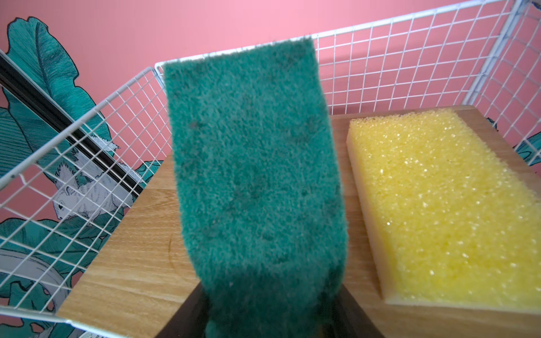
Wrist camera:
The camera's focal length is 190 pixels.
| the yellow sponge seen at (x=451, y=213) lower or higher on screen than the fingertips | higher |
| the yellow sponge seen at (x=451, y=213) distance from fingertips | 3.7 in |
